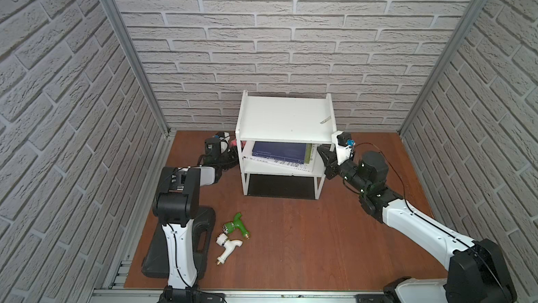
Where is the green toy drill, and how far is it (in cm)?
(228, 227), 88.3 cm
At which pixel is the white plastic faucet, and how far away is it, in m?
(228, 245), 0.859 m
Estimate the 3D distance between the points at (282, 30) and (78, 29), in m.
0.618
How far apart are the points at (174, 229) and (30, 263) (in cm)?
32.7
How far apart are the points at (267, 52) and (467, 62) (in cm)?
70.5
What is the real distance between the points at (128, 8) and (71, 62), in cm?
29.6
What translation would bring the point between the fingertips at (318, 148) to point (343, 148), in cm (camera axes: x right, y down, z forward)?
4.3, 0.4, -12.7
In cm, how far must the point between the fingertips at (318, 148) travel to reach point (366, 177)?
20.2
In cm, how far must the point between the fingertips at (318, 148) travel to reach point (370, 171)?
21.3
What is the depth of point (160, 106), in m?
1.156
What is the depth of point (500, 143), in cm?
72.9
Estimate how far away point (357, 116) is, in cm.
120.4
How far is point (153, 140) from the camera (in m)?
1.162
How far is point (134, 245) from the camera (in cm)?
88.6
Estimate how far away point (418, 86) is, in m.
1.066
